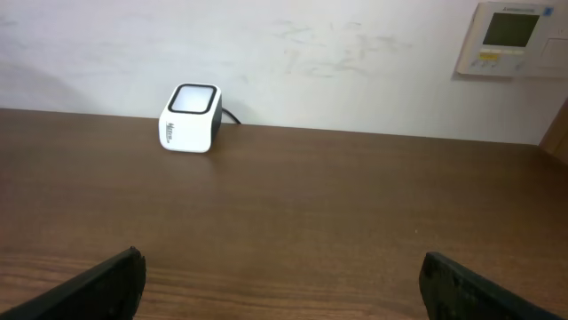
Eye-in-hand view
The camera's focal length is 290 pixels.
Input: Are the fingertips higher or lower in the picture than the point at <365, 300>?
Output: Higher
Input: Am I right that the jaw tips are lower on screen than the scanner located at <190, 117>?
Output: Yes
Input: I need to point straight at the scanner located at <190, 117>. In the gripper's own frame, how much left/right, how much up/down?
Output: Left by 15.6 centimeters; down by 6.7 centimeters
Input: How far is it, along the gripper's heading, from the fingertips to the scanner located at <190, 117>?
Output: 39.6 centimeters
